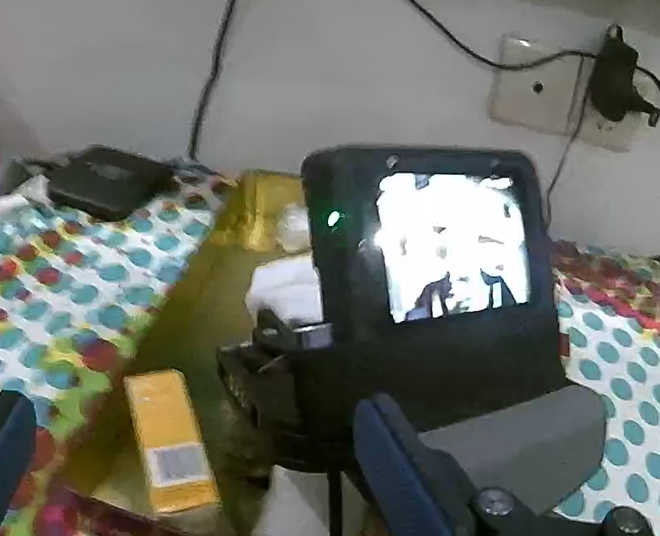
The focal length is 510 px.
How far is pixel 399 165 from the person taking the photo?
0.152m

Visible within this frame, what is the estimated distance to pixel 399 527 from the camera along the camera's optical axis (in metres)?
0.091

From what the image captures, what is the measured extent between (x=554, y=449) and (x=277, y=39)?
0.438 m

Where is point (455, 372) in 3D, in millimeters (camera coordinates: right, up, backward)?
(38, -30, -145)

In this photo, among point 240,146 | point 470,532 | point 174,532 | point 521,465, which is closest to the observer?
point 470,532

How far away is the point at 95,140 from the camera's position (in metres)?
0.538

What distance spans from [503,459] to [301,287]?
0.555ft

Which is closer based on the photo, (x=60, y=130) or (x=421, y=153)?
(x=421, y=153)

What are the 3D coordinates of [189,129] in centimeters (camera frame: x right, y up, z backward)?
(-14.9, 15.3, -52.3)

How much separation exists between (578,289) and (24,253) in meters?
0.538

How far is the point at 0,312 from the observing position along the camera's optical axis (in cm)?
34.4

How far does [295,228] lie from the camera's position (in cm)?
43.5

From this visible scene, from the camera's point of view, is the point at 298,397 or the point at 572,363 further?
the point at 572,363

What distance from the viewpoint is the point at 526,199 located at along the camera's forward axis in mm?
170

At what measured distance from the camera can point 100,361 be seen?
0.332m

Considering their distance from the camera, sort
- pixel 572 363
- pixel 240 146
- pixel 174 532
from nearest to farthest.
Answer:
pixel 174 532, pixel 572 363, pixel 240 146

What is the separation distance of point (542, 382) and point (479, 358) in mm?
29

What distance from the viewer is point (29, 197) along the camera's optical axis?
44.8 centimetres

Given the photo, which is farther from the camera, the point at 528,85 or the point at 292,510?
the point at 528,85

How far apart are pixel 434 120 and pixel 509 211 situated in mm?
354

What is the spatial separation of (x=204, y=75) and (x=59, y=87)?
0.596 feet

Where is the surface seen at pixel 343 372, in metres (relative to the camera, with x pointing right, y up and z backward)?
(0.004, -0.028, -0.137)

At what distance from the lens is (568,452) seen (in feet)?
0.454
